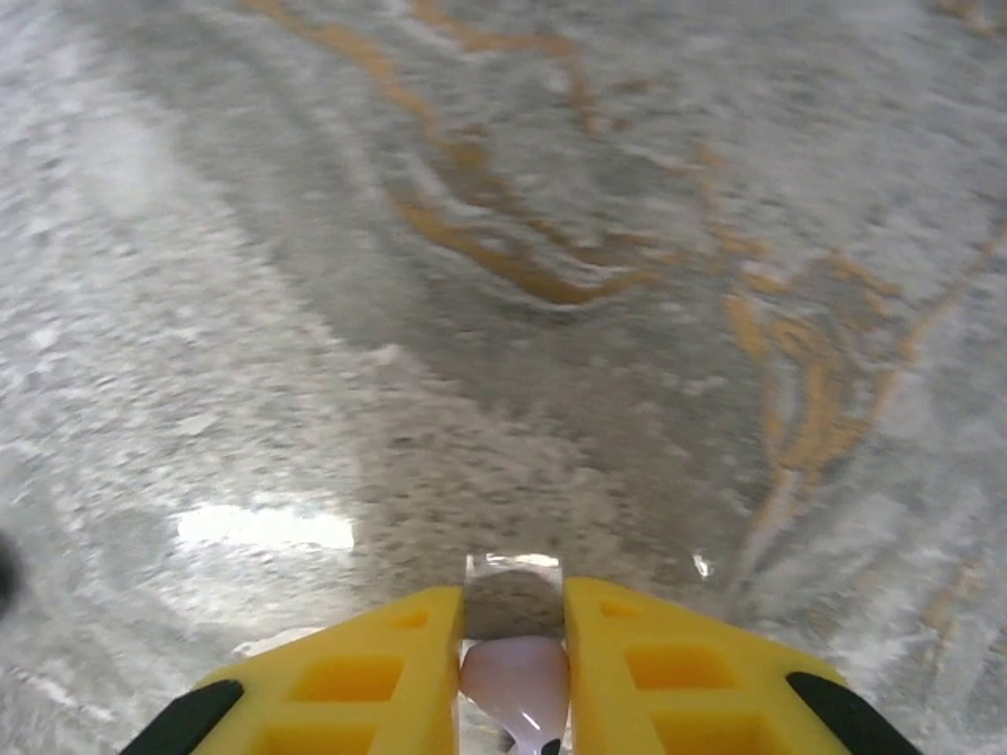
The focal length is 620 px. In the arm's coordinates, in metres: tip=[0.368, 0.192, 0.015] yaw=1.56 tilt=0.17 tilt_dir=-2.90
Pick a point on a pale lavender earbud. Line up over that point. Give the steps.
Pale lavender earbud: pixel (515, 680)
Where the gripper would land: (512, 605)
Offset right in the picture: about 0.001 m
Offset up in the picture: about -0.006 m
Picture right, in the arm's axes = (cos(yaw), sin(yaw)) = (cos(1.56), sin(1.56)) = (0.011, 1.000)
Picture up, in the arm's axes = (-sin(yaw), cos(yaw)) = (-1.000, 0.011)
Move = offset right * picture right + offset up * picture up = 0.001 * (0.011, 1.000) + (-0.006) * (-1.000, 0.011) = (0.006, 0.001) m
Target = tip + move = (0.368, 0.192) + (0.006, 0.001) = (0.374, 0.193) m
Distance to move = sqrt(0.006^2 + 0.001^2) = 0.006 m
Already lined up (within 0.02 m)? 0.006 < 0.02, so yes
